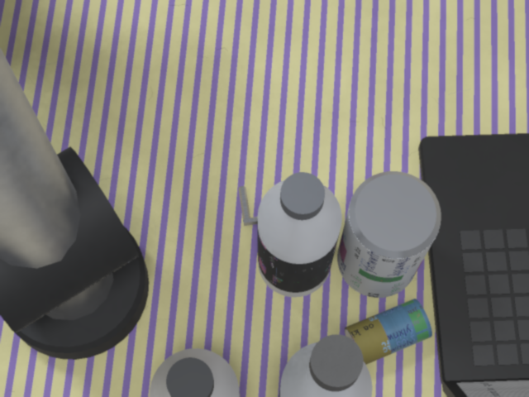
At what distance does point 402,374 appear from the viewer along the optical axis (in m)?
0.799

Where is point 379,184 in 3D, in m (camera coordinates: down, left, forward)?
(-0.010, -0.083, 0.722)

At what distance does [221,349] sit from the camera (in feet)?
2.640

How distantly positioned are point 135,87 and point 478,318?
35.3 cm

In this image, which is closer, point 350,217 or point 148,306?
point 350,217

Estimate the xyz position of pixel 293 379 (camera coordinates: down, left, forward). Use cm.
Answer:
(11.5, -1.9, 63.7)

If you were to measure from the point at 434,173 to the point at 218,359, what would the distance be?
0.269m

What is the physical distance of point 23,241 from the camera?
61.3 cm

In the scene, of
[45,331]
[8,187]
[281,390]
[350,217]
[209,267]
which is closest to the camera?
[8,187]

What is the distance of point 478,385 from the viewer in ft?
2.519

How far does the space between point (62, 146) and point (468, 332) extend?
373 mm

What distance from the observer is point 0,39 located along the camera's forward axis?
0.898 meters

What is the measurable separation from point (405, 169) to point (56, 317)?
1.032ft

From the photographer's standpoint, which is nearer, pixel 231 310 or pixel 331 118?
pixel 231 310

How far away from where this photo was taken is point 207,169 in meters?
0.857

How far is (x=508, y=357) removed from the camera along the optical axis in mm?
791

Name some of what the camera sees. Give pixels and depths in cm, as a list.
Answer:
- battery [390,331]: 77.7 cm

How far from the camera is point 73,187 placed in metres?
0.654
